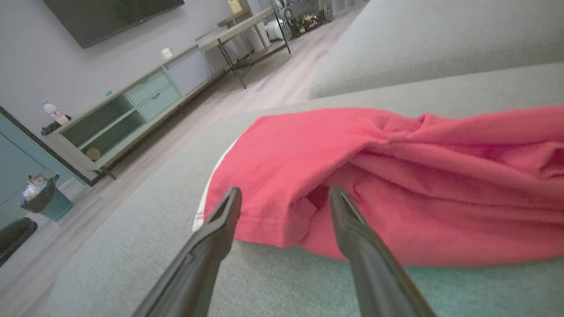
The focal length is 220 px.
please estimate depth for the low cabinet at (132, 114)
Measure in mm.
1871 mm
please estimate depth for the hem at (282, 220)
Measure in mm.
137 mm
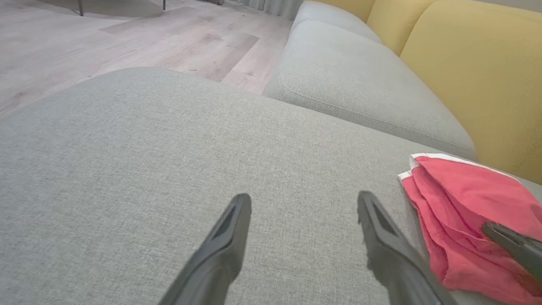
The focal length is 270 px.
please estimate depth for the yellow backrest at (529, 88)
Measure in mm.
577 mm
please estimate depth for pixel (392, 27)
Measure in mm.
1684 mm
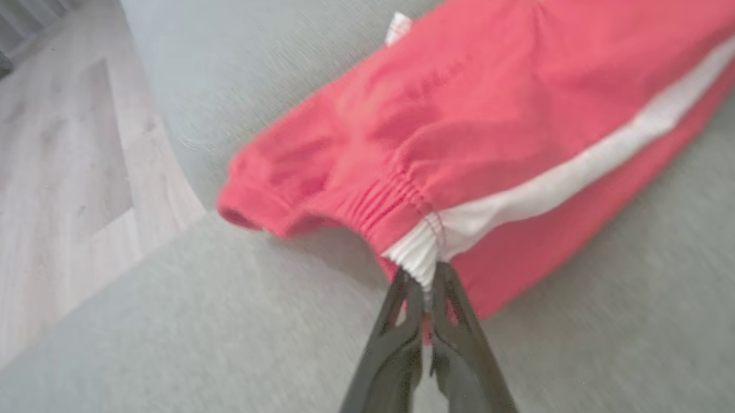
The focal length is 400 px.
please estimate depth for pixel (247, 307)
Measure in mm.
206 mm
please estimate depth for the pale wood floor at (28, 175)
Measure in mm.
1435 mm
